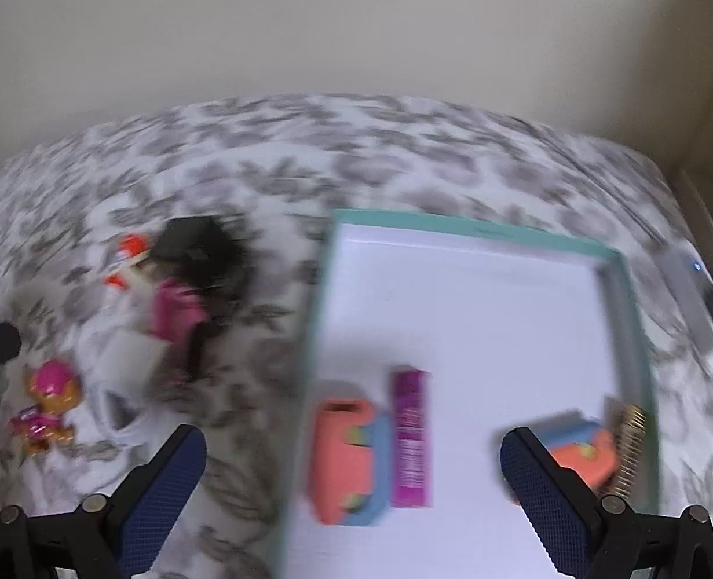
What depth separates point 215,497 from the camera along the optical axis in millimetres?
175

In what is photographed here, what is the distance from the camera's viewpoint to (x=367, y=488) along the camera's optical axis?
0.161m

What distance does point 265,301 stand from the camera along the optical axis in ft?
0.808

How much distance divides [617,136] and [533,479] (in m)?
0.517

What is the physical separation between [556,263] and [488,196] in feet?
0.281

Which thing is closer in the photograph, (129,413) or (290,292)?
(129,413)

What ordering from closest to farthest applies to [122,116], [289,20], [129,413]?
[129,413] < [289,20] < [122,116]

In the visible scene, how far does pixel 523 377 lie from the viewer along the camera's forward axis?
0.209 meters

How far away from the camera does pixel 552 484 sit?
0.069m

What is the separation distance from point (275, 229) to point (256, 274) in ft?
0.145

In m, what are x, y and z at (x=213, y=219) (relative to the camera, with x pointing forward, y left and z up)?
(0.209, 0.089, 0.046)

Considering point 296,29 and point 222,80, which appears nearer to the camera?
point 296,29

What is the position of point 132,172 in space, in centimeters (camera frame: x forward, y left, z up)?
(34.6, 26.3, 14.6)

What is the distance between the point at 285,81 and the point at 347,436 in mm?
426

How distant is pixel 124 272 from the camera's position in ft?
0.758

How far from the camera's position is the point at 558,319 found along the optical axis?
0.757 feet

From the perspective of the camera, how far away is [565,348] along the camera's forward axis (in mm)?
218

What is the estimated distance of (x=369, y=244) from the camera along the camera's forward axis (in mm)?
266

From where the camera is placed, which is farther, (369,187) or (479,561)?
(369,187)

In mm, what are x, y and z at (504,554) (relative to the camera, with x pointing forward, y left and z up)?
(150, -87, -150)

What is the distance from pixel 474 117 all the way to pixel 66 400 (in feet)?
1.594

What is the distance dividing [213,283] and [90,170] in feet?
1.135

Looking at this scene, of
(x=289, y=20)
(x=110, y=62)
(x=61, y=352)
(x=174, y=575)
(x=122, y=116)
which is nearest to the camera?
(x=174, y=575)
